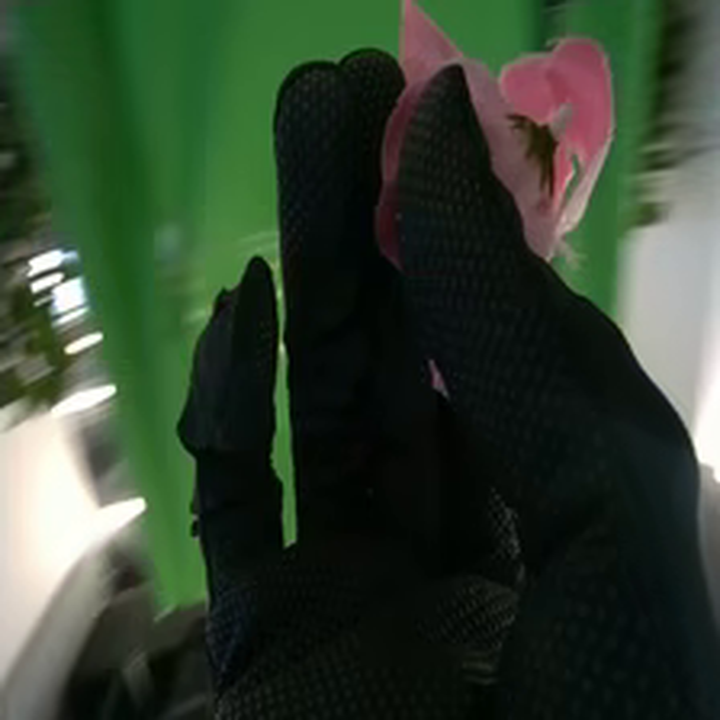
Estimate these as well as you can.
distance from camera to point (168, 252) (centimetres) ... 113.8
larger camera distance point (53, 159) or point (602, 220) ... point (602, 220)
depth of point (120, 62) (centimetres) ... 104.1
